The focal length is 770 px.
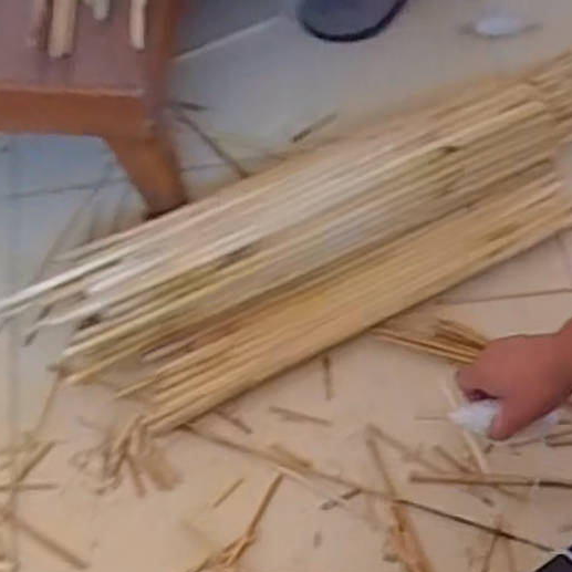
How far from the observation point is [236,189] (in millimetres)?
784

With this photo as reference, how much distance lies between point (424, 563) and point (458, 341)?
21.6cm

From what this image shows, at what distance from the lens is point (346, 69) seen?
988 mm

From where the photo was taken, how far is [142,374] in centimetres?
76.3

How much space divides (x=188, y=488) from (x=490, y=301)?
0.36 meters

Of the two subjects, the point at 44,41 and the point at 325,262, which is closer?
the point at 44,41

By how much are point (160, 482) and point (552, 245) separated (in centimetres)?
47.0

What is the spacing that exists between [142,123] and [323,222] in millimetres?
205

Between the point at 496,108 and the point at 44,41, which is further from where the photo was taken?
the point at 496,108

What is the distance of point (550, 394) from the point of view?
572 mm

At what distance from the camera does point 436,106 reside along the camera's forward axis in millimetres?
811

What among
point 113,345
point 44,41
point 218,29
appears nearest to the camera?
point 44,41

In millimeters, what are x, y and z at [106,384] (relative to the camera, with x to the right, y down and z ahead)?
(-177, 98, 765)

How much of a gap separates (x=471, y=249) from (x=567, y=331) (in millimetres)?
253

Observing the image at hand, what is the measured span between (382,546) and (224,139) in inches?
19.15

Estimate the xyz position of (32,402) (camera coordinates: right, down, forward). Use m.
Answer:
(-0.250, 0.116, 0.766)

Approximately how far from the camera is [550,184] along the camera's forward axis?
2.734 feet

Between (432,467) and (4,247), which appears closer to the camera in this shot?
(432,467)

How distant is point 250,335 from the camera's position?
2.532 feet

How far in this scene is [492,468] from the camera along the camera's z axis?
70.3 centimetres

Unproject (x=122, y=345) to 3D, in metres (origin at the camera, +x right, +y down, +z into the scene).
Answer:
(-0.158, 0.059, 0.749)

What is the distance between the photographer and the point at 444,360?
75.0cm

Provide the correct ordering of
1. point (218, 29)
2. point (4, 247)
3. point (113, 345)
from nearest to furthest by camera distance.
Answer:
point (113, 345) → point (4, 247) → point (218, 29)
